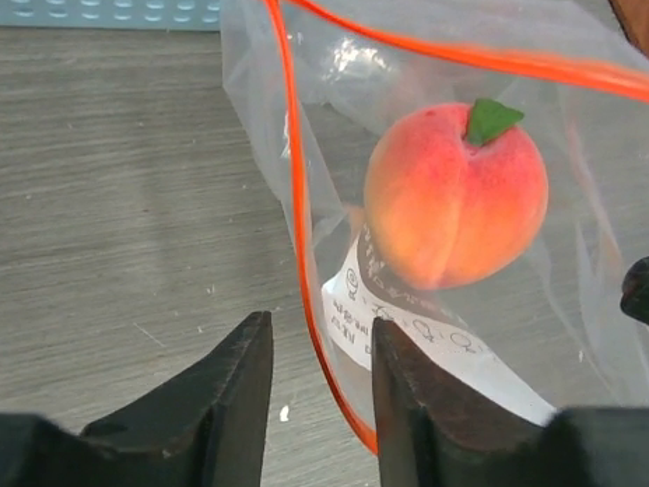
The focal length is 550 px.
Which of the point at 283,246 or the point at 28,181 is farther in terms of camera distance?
the point at 283,246

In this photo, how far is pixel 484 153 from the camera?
8.73 inches

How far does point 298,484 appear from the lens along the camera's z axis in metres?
0.321

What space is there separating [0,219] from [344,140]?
195mm

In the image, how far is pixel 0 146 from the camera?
276mm

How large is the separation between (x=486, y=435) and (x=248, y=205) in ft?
0.869

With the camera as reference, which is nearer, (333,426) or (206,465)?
(206,465)

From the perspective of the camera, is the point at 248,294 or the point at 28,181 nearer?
the point at 28,181

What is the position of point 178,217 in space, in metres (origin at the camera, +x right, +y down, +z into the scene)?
(-0.081, -0.014, 0.306)

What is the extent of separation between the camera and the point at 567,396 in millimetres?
400

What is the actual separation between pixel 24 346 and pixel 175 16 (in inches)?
7.32

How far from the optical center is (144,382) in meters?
0.293

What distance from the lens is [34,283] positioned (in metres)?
0.277

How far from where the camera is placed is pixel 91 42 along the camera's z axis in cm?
29.5

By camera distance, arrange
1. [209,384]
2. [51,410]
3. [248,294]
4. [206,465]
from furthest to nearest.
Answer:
[248,294] > [51,410] > [209,384] > [206,465]

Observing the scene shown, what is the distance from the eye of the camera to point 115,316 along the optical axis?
0.952ft

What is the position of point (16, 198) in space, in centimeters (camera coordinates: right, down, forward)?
(-15.6, -2.3, 27.7)

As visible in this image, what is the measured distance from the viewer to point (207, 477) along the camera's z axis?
74 mm

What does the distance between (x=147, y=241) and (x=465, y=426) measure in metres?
0.254

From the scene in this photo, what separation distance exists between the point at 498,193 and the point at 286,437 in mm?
191

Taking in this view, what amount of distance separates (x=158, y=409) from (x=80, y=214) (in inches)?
9.16

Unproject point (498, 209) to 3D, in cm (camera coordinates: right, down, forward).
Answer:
(7.1, -1.4, 22.3)

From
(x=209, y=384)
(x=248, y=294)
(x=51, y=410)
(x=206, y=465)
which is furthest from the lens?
(x=248, y=294)
